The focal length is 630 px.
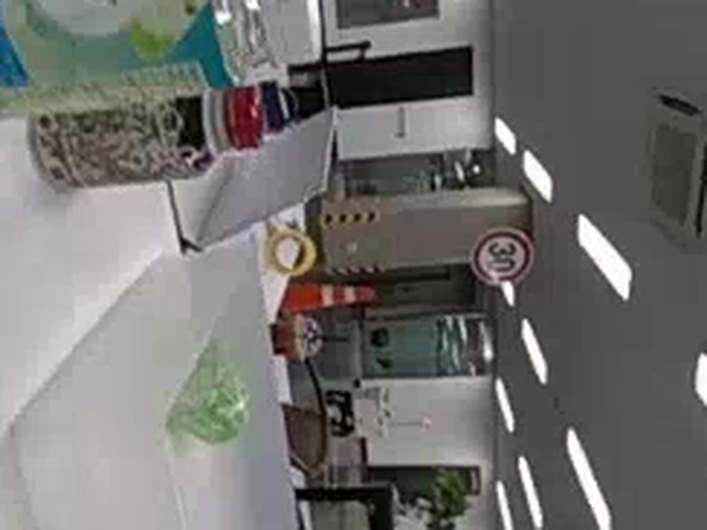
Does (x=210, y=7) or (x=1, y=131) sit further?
(x=1, y=131)

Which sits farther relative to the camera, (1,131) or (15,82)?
(1,131)

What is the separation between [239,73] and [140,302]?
0.815 feet

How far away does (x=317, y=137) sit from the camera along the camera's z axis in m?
1.082

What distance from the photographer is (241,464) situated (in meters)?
0.600

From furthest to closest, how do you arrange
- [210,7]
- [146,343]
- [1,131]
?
[146,343] > [1,131] > [210,7]

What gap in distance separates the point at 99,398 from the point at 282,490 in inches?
13.77

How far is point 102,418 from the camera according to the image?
0.303 meters

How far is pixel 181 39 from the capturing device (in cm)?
21.6

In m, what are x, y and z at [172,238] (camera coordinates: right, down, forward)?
(-0.167, -0.024, 0.562)

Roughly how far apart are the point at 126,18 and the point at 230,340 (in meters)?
0.345

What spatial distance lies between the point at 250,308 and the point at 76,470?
0.744 feet

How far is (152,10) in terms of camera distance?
0.213m

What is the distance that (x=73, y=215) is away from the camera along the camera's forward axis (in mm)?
382

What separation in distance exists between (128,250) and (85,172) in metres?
0.138

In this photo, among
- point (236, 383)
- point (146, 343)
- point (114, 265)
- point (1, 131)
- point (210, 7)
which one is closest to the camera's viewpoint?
point (210, 7)

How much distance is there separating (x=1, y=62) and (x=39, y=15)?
23 millimetres

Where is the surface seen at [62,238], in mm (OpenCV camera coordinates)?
(-179, -16, 365)

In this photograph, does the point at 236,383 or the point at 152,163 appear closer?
the point at 152,163

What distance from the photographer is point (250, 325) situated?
1.722 ft

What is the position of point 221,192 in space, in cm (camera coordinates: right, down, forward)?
(-23.4, -12.8, 108.6)

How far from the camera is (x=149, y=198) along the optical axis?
1.680 ft

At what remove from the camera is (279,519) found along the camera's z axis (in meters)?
0.639
